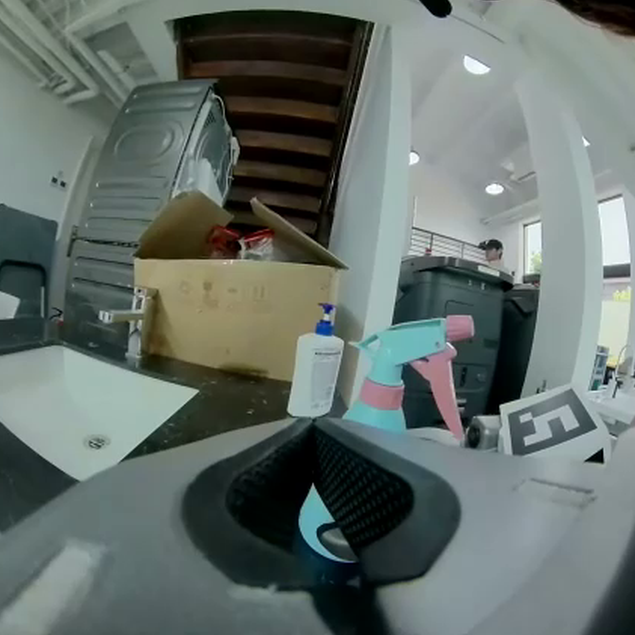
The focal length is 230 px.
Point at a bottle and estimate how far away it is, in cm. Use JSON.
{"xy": [320, 350], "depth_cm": 36.4}
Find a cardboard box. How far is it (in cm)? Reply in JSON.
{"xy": [225, 314], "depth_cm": 50.0}
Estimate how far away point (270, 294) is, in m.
0.490
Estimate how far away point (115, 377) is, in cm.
35.7
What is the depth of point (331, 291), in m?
0.494
